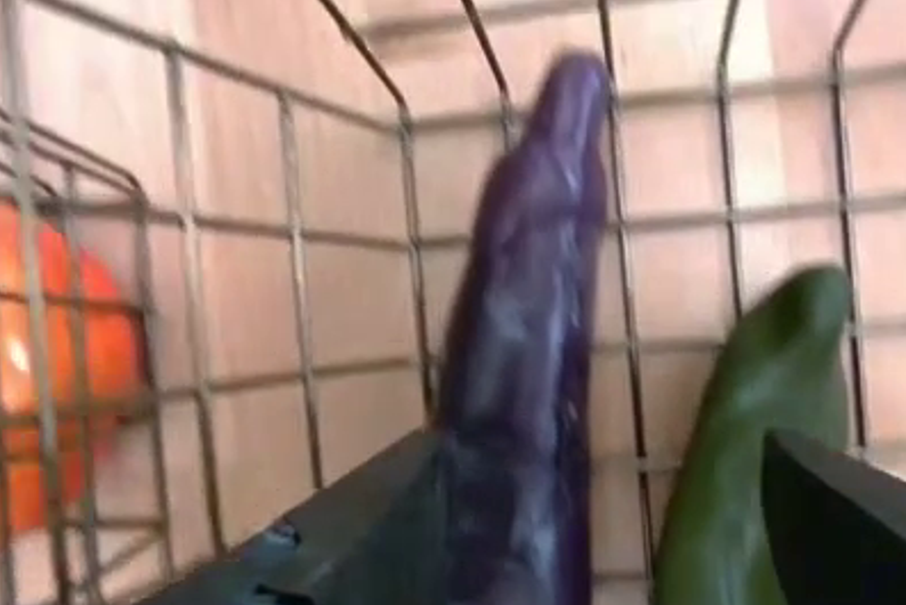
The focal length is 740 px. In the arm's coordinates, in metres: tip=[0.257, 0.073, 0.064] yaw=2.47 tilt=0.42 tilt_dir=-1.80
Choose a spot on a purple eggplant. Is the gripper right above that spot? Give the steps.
Purple eggplant: at (523, 375)
Where the gripper would land: (627, 433)
Gap right in the picture ≈ -0.019 m
Gap up in the picture ≈ 0.014 m
Picture right, in the arm's axes = (cos(yaw), sin(yaw)) = (cos(2.47), sin(2.47)) = (-0.783, 0.622)
Picture up, in the arm's axes = (-sin(yaw), cos(yaw)) = (-0.622, -0.783)
Move = gap right * picture right + gap up * picture up = -0.019 * (-0.783, 0.622) + 0.014 * (-0.622, -0.783) = (0.006, -0.023) m
New position = tip + move = (0.257, 0.073) + (0.006, -0.023) = (0.263, 0.050) m
Distance to move = sqrt(0.006^2 + (-0.023)^2) = 0.024 m
Lined up (within 0.02 m)? 0.024 >= 0.02, so no
